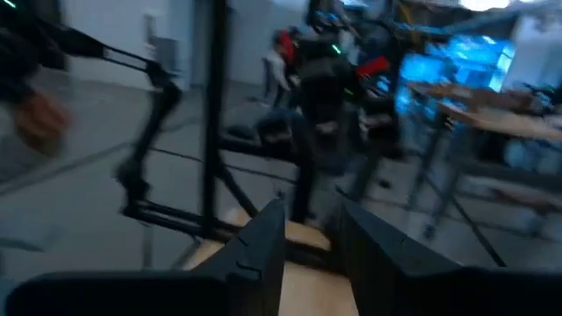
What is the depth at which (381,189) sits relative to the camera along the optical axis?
302.8 centimetres

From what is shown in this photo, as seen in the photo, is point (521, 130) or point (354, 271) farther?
point (521, 130)

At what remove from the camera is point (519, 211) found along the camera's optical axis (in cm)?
306.6

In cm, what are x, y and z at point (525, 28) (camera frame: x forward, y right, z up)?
(401.6, 342.6, 186.0)

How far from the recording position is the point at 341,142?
1.218 feet

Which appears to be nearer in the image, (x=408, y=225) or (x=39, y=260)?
(x=39, y=260)

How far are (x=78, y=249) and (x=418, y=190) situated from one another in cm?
276.9

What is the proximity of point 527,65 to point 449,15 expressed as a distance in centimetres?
133.5

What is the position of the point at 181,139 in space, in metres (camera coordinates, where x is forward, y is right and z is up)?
(3.600, -1.288, 0.260)

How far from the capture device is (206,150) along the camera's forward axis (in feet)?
2.38

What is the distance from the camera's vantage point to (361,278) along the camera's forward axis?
8.0 cm

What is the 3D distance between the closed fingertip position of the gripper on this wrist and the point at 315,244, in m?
0.77

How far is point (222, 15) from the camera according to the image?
1.995 ft

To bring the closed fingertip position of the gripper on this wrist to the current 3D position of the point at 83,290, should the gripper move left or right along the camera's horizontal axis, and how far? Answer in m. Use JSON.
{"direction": "left", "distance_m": 0.037}

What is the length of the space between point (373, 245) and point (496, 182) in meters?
2.82

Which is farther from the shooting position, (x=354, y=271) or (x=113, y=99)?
(x=113, y=99)

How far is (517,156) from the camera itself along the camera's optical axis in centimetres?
219.8

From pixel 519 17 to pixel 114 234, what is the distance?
217.48 inches

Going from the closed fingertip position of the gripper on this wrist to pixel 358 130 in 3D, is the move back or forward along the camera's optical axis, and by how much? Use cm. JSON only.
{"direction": "forward", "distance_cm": 27.6}

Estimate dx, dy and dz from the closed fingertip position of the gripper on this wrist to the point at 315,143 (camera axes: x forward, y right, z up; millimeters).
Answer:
(268, 32, 40)

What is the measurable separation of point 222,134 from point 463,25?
480.0cm

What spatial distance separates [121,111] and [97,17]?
1.80 m

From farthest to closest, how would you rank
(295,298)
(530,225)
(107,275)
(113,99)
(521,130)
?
(113,99) > (530,225) > (521,130) > (295,298) > (107,275)

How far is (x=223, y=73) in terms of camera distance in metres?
0.66

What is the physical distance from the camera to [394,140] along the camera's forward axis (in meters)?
0.41

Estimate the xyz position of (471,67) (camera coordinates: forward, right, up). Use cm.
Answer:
(415.1, 275.8, 135.7)

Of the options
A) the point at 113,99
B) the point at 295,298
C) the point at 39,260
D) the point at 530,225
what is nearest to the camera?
the point at 295,298
